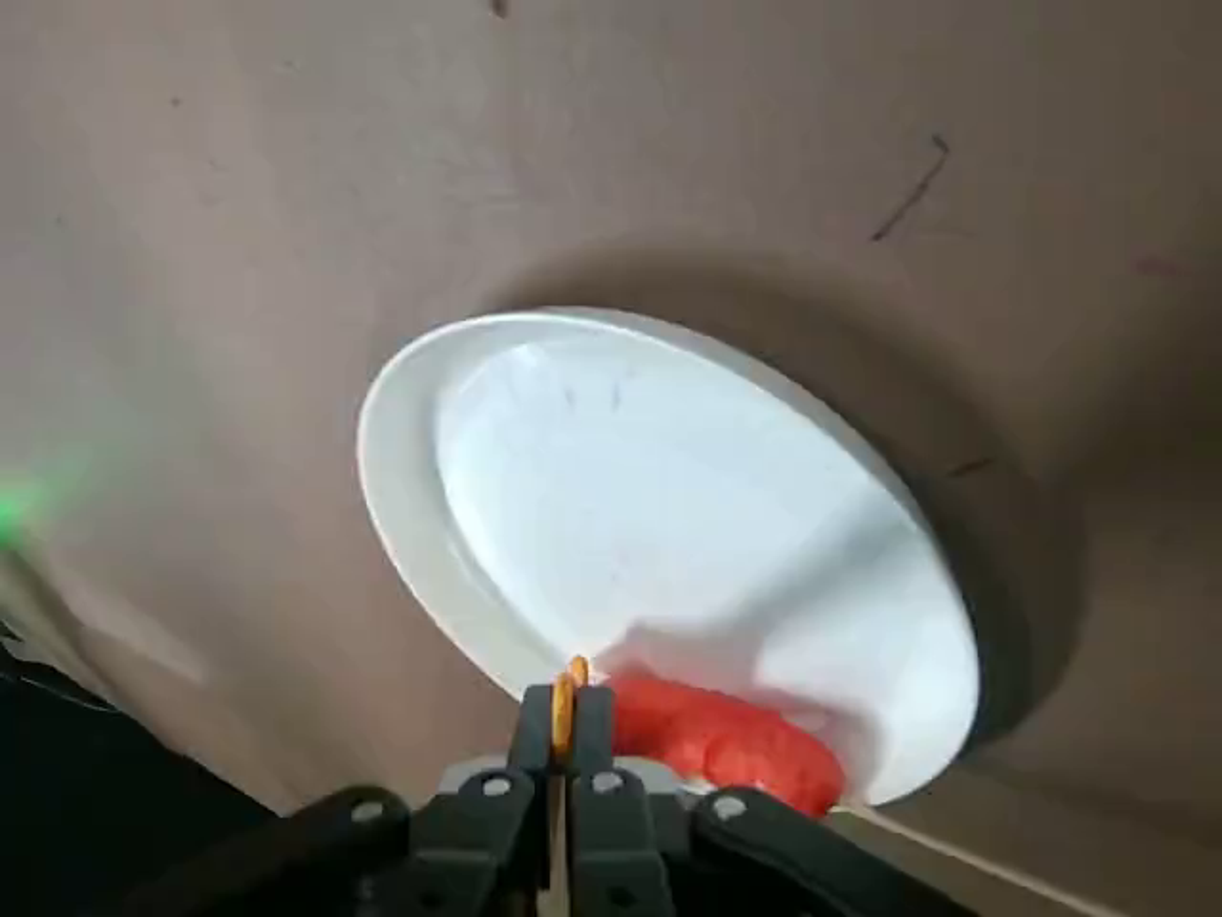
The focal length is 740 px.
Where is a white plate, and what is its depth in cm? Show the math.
Position in the image: (596, 482)
Endpoints: (359, 439), (968, 623)
Size in the image = sqrt((968 - 359)^2 + (623 - 439)^2) = 636 px
Physical size: about 17.1 cm
Distance = focal length * physical size / size in the image = 740 * 17.1 / 636 = 19.9 cm
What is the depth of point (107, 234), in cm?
25.8
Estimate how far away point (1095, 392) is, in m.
0.133
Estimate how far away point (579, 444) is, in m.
0.200
